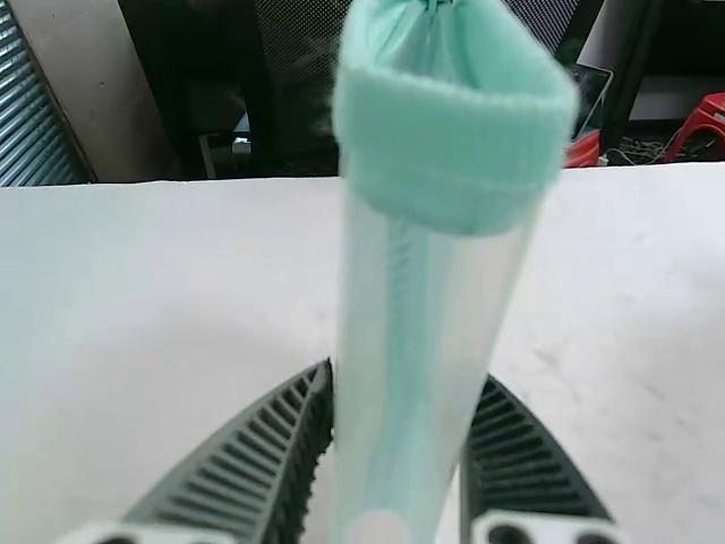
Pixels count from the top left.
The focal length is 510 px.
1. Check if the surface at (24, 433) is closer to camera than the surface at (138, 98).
yes
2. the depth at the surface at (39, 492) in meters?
Around 0.219 m.
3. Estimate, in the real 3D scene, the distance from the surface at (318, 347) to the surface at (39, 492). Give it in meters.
Somewhere around 0.142 m.
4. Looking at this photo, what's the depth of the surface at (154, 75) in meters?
Roughly 1.171 m.
